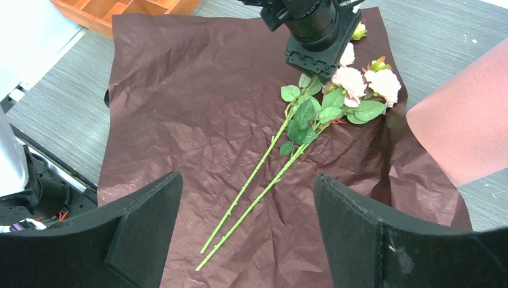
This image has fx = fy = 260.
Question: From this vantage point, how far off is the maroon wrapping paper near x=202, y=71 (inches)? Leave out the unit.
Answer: 19.5

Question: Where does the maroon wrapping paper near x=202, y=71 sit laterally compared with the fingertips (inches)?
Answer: left by 3.5

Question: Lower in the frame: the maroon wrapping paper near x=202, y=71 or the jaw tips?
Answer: the jaw tips

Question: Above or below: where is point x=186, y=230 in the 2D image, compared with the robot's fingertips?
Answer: below

